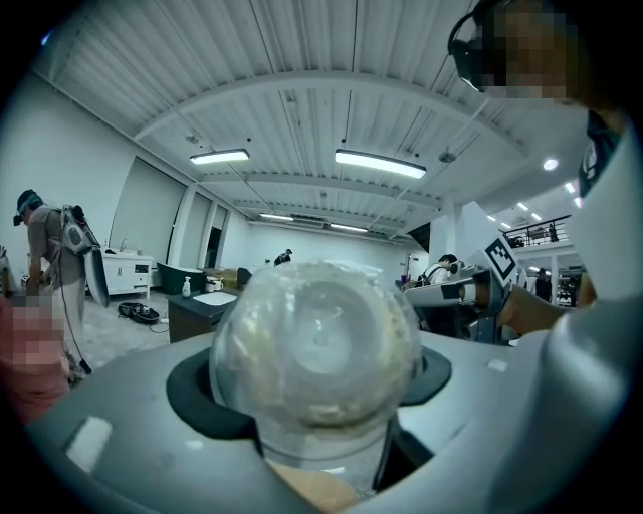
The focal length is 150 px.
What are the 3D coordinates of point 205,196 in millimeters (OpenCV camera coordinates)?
(-3228, -1670, 3577)

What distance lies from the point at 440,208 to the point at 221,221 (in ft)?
20.485

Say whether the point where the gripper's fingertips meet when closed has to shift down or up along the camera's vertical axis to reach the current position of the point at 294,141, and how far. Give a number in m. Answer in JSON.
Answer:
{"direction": "up", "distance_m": 1.702}

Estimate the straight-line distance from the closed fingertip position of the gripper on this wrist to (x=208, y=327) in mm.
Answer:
1165

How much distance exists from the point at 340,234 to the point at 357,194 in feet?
5.976

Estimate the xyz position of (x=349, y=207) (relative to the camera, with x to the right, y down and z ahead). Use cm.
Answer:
(84.6, -131.8, 405.1)

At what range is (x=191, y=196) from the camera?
3.072 metres

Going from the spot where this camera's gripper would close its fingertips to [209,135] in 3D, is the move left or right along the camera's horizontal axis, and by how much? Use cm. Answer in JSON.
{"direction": "left", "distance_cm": 172.2}

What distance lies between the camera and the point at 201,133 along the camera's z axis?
5.312 ft

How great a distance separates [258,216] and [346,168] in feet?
12.217

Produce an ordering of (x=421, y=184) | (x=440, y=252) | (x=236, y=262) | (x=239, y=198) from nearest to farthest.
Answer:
(x=421, y=184), (x=440, y=252), (x=239, y=198), (x=236, y=262)

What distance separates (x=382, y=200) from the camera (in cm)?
327.8

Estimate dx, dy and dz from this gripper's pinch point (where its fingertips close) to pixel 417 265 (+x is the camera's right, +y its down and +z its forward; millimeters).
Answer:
(3488, 336, 4688)

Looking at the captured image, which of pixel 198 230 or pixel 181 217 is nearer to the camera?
pixel 181 217

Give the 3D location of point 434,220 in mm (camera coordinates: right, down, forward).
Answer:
(2747, -814, 3033)

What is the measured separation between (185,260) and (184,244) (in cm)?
44.0

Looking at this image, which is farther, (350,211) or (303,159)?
(350,211)

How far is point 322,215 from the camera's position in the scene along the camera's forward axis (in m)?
4.485

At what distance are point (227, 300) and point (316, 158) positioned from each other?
238.3cm

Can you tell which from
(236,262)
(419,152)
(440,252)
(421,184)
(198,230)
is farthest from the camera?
(236,262)

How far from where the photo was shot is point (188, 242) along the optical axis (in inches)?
131.83

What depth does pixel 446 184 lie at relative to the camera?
205.8 centimetres

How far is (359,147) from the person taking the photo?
1.829 metres

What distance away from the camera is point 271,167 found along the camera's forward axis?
2.622 metres

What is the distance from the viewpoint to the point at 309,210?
177.36 inches

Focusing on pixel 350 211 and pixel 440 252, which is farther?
pixel 350 211

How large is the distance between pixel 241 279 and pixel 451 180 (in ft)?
16.447
